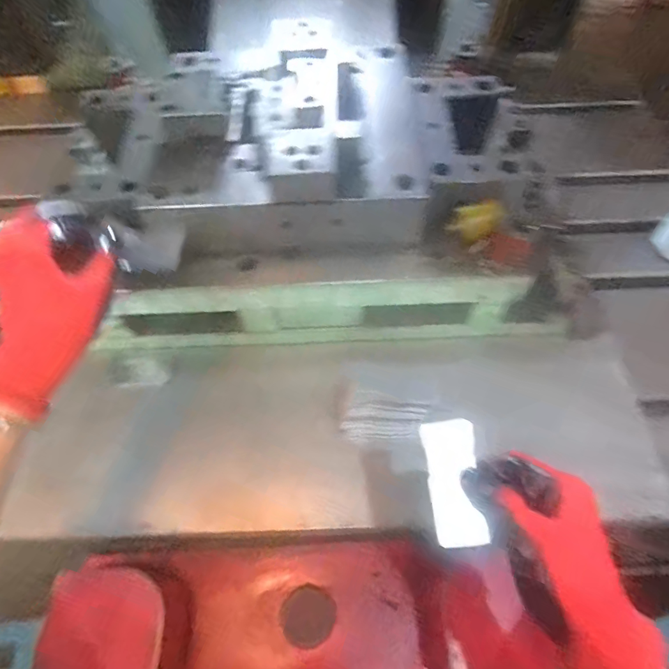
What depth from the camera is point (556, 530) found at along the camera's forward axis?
0.891 feet

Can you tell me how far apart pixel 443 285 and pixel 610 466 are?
10.79 inches

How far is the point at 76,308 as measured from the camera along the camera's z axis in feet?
1.005

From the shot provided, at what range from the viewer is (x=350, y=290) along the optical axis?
48.6 cm

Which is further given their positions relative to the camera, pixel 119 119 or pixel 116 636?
pixel 119 119

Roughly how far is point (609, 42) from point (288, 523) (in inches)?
37.39

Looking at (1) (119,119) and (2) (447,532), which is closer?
(2) (447,532)

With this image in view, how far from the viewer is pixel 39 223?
30.6 cm

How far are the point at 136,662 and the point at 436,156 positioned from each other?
590 millimetres

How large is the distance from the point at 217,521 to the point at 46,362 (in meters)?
0.261

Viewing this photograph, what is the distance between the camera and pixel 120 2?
892 millimetres

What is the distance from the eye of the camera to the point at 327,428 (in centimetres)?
50.9

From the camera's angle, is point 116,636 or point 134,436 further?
point 134,436

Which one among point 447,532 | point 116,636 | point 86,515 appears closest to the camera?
point 447,532

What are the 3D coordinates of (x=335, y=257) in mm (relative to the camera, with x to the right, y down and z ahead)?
(1, -84, 468)

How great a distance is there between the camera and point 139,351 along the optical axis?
1.768 feet

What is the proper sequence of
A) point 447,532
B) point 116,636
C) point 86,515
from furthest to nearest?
1. point 86,515
2. point 116,636
3. point 447,532

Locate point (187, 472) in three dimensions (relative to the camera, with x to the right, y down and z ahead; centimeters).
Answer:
(-17.0, 15.9, 49.6)

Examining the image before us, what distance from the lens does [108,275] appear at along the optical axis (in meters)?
0.327

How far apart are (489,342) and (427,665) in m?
0.371

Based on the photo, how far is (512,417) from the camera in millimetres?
527

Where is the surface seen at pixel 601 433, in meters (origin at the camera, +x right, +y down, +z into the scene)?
(0.300, 0.112, 0.483)

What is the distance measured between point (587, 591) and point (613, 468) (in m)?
0.267
